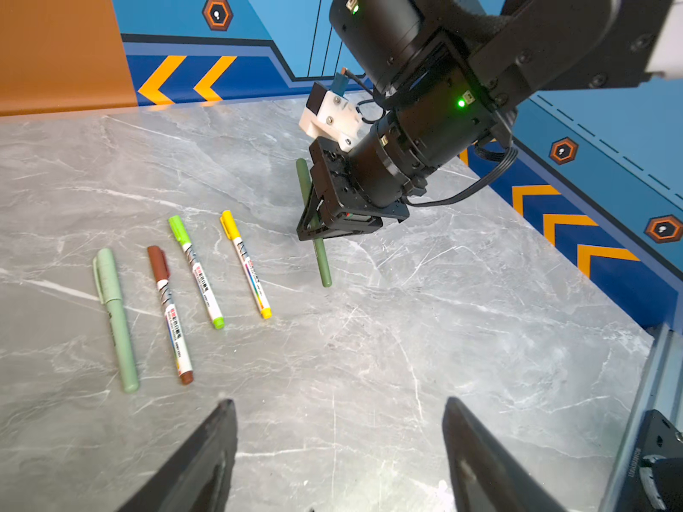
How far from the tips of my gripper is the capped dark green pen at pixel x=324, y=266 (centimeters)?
22.6
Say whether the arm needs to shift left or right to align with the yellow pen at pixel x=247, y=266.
left
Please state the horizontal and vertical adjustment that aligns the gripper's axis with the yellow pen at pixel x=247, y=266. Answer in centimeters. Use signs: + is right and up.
(-10.6, -7.0)
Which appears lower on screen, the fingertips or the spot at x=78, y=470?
the spot at x=78, y=470
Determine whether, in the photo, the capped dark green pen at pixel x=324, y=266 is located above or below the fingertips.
above
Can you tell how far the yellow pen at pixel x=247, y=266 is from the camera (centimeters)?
32.0
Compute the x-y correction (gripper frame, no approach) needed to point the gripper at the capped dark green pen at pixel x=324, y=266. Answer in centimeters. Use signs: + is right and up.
(-2.1, -6.9)
